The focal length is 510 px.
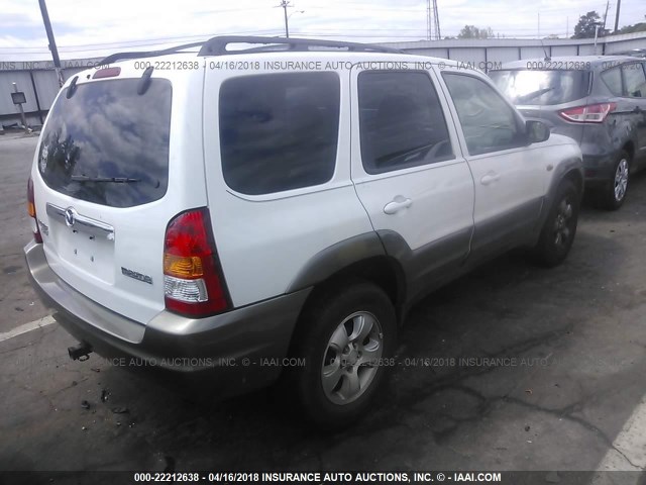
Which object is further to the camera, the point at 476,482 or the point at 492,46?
the point at 492,46

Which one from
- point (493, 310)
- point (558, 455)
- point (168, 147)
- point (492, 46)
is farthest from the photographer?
point (492, 46)

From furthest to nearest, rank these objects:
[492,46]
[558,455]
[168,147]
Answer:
[492,46] > [558,455] > [168,147]

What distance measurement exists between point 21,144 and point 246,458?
1706cm

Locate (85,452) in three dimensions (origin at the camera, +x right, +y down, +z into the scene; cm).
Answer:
(-123, 109, 265)

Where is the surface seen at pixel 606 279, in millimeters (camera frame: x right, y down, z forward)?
(2471, 322, 4457)

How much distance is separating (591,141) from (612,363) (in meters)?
3.48

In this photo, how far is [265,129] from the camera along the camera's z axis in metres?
2.27

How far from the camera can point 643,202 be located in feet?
21.9

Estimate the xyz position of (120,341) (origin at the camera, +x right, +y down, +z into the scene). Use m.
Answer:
(-0.90, 0.44, 2.28)

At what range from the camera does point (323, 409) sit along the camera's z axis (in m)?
2.57

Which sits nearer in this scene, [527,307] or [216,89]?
[216,89]

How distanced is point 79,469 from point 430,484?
172cm

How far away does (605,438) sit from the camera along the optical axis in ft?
8.54

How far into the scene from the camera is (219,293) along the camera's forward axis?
2.07 meters

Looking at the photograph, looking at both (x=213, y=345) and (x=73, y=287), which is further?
(x=73, y=287)

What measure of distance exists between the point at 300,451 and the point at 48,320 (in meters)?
2.56

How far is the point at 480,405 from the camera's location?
2.89m

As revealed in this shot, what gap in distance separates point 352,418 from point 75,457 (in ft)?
4.74

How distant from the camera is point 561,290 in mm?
4293

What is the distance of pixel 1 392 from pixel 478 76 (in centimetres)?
379

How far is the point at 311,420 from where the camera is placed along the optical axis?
257cm

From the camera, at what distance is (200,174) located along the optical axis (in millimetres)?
2027
